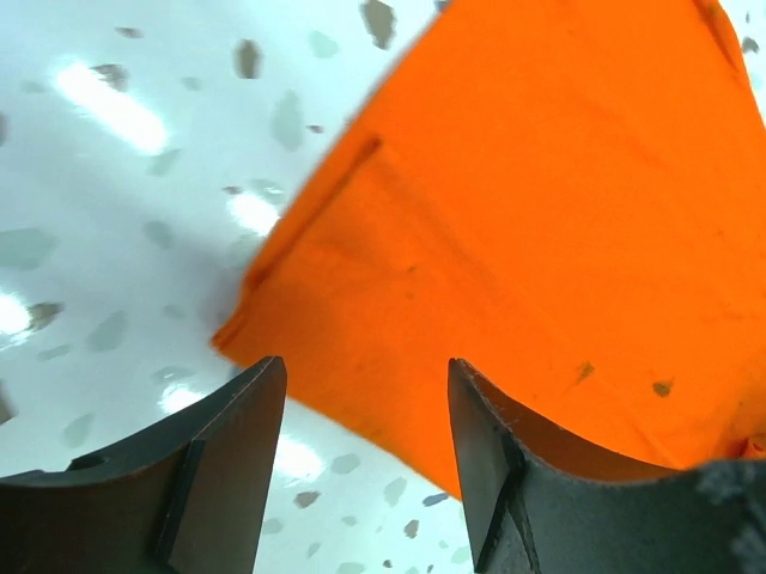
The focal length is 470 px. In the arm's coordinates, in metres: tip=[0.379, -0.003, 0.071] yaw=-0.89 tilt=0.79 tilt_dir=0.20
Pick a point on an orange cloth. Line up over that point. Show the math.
Orange cloth: pixel (539, 209)
Spot straight below the gripper: (312, 327)
Gap right in the image ≈ 0.125 m
Gap up in the image ≈ 0.051 m
Image right, in the arm's axes = (cos(yaw), sin(yaw)) = (cos(-0.89), sin(-0.89)) = (0.629, -0.777)
Image up, in the arm's axes = (-sin(yaw), cos(yaw)) = (0.777, 0.629)
Move = gap right * image right + gap up * image up = 0.125 * (0.629, -0.777) + 0.051 * (0.777, 0.629) = (0.118, -0.065) m
Goal = tip + move = (0.379, -0.003) + (0.118, -0.065) = (0.497, -0.068) m
Distance to move = sqrt(0.118^2 + (-0.065)^2) = 0.135 m
Already lined up (within 0.02 m)? 0.135 >= 0.02, so no
